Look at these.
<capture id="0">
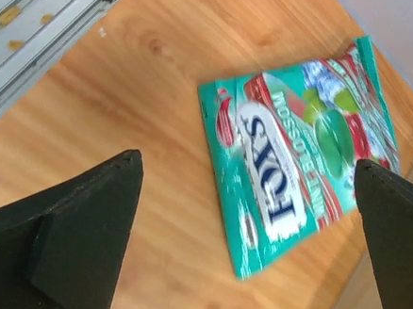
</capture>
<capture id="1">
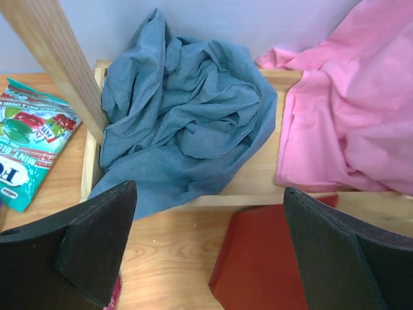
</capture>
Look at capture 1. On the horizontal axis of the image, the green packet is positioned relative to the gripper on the left.
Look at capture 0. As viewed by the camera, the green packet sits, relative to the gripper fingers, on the right.
